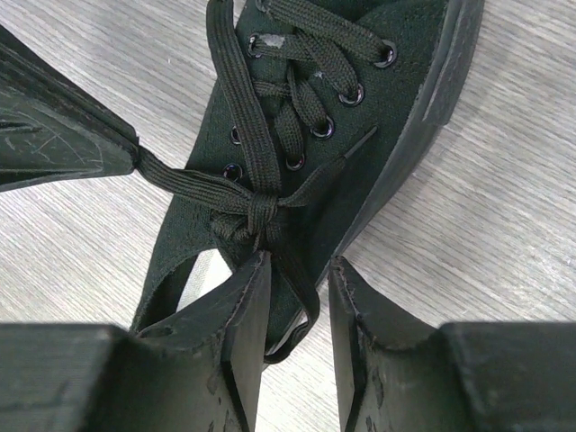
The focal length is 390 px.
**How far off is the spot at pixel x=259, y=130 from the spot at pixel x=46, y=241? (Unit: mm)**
213 millimetres

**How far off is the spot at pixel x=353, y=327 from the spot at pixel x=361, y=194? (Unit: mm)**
76 millimetres

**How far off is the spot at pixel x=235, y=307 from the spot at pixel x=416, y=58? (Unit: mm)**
101 millimetres

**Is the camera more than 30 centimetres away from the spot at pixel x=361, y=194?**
no

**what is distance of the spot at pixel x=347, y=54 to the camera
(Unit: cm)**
13.4 centimetres

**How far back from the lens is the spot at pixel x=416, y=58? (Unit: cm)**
13.0 centimetres

